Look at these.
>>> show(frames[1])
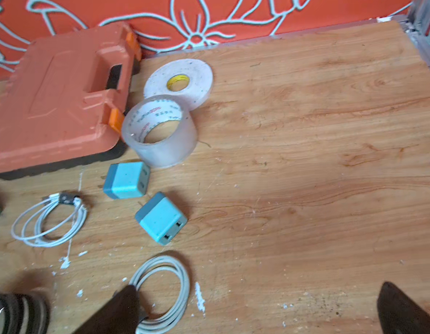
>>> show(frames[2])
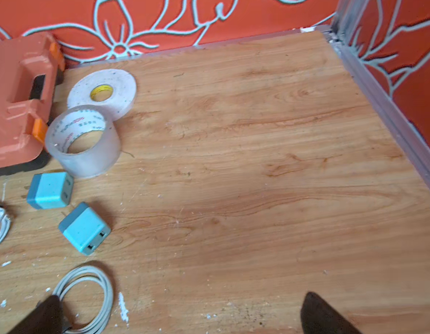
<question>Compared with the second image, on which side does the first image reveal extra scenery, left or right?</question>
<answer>Left</answer>
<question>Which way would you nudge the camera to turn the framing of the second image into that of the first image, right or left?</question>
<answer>Left</answer>
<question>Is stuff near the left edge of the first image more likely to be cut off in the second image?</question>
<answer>Yes</answer>
